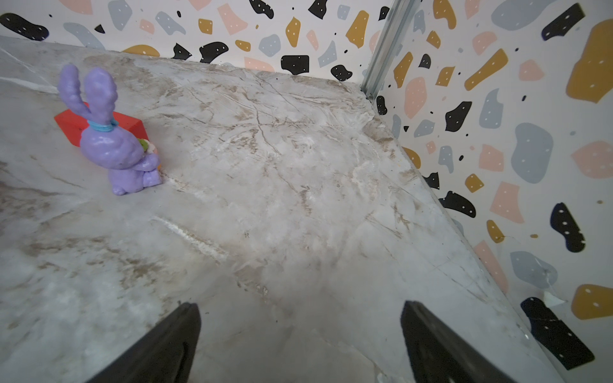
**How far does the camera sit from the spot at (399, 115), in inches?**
15.4 inches

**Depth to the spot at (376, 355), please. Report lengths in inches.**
5.8 inches

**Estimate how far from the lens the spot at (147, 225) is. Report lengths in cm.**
17.0 centimetres

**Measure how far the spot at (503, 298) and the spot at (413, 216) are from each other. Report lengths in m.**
0.102 metres

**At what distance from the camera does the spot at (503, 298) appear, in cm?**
20.3 centimetres

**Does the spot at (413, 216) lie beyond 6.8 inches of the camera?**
yes

